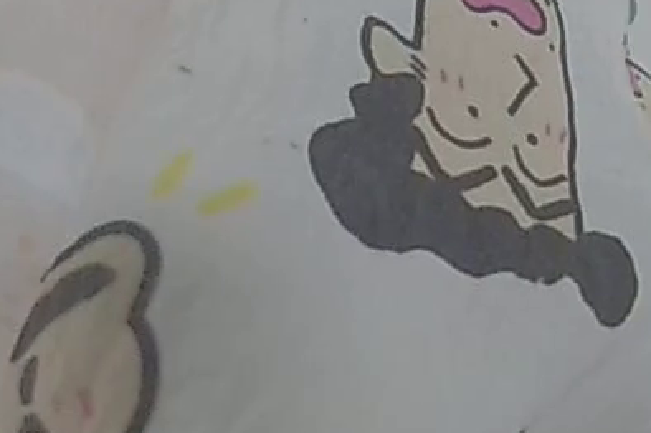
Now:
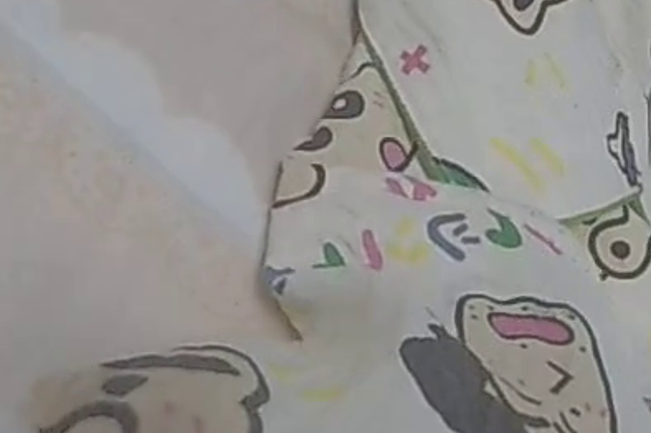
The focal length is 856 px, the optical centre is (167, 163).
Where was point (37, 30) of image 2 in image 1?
out of view
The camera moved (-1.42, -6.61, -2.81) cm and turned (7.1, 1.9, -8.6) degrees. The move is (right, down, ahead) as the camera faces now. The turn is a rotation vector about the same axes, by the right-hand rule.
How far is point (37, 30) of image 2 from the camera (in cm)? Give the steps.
Same point in image 1: out of view, so can't triangulate
Depth by eye ≈ 18.4 cm
